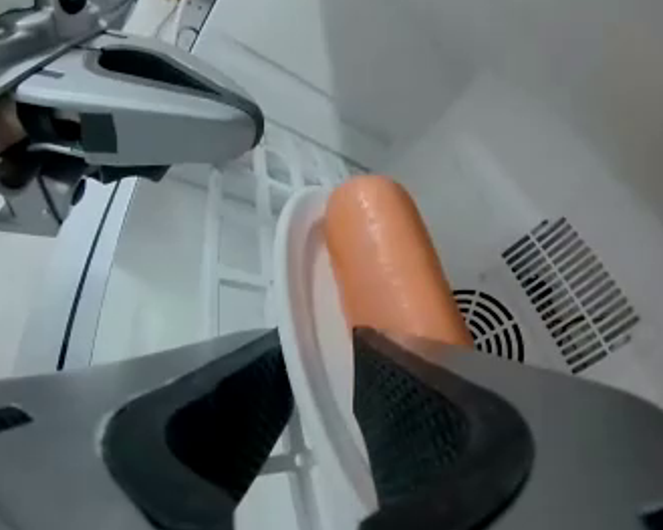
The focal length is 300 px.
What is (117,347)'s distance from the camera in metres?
0.28

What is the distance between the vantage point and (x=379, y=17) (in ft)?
0.52

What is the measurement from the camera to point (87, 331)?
1.007ft

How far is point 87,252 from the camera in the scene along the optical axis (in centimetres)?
35.1

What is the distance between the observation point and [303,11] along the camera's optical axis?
0.15 meters

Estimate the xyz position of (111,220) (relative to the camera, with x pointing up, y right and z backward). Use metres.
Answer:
(0.051, -0.327, -0.392)

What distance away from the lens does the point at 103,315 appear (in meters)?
0.28

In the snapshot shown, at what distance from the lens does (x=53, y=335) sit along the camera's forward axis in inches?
11.07

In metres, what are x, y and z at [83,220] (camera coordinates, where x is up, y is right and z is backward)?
(0.045, -0.360, -0.366)

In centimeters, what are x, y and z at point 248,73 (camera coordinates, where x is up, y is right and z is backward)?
(13.4, -5.9, -18.2)

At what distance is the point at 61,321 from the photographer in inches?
11.54

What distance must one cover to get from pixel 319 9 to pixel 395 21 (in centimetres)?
5.5

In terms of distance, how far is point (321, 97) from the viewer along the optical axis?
0.21 meters

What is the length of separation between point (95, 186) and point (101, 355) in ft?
0.97
